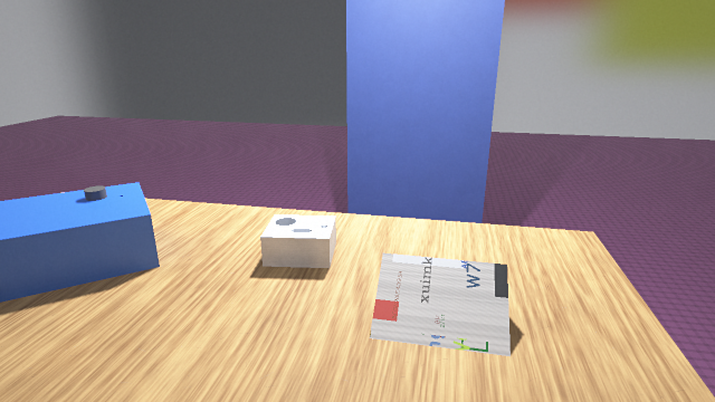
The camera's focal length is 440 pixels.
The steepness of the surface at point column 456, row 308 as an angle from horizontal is 33°.
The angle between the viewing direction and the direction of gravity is 70°.
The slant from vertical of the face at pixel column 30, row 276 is 0°.
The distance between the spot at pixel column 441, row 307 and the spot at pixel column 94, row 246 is 37cm.
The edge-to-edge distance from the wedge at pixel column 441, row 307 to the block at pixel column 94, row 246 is 27cm.
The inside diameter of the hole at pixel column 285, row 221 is 3cm.
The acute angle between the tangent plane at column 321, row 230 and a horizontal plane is 1°.
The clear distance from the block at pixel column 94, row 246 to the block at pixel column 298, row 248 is 12cm.
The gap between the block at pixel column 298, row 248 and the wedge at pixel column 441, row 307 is 8cm.
